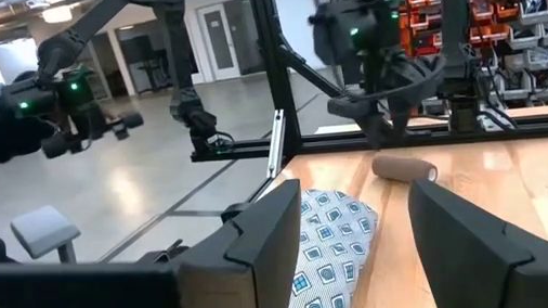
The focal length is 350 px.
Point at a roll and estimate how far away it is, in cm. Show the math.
Pixel: (394, 168)
Edge pixels: (371, 166), (436, 173)
Size in the image = √((436 - 371)² + (173 - 166)²) = 65 px
Physical size ≈ 10.8 cm
Depth = focal length × physical size / size in the image = 350 × 10.8 / 65 = 58.2 cm
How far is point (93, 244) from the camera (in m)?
2.191
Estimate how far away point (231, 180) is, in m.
2.788
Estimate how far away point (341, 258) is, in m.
0.349
